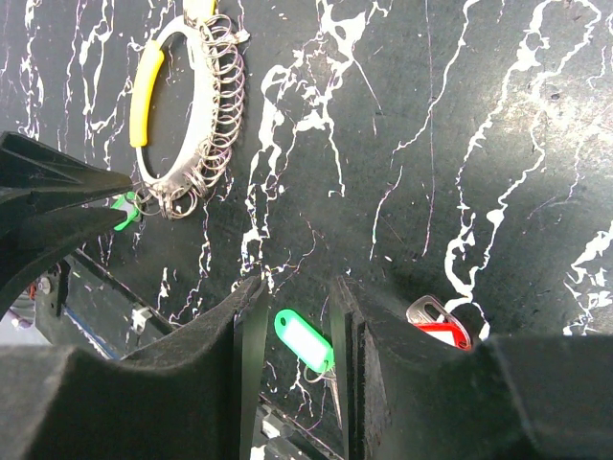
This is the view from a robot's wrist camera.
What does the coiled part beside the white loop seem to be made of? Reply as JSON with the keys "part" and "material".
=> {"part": "coil beside the white loop", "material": "metal wire"}
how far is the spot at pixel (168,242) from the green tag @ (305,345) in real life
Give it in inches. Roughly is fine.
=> The segment joining the green tag @ (305,345) and the spot at pixel (168,242) has a length of 6 inches.
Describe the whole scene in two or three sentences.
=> The camera looks down at a shiny black surface with a white marble-like pattern, and black gripper parts reach in from the left and the bottom. Near the top left is a white and yellow loop with a metal coil along one side and a bit of green at its lower end. A green piece and a red piece with metal parts lie lower down, close to the gripper, and the edge of the surface runs across the bottom left.
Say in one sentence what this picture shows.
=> A black gripper is held over a dark, white-veined surface with a few small, brightly coloured items lying on it.
